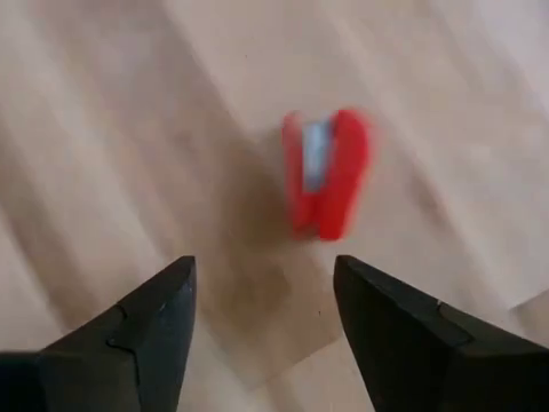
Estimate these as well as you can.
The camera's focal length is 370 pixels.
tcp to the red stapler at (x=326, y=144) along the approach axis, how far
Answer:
1.0 cm.
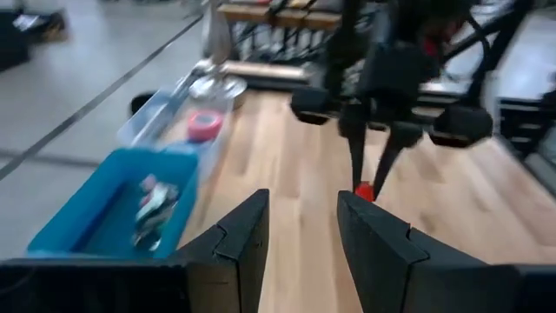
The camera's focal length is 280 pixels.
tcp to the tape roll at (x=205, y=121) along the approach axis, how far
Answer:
40.2 cm.
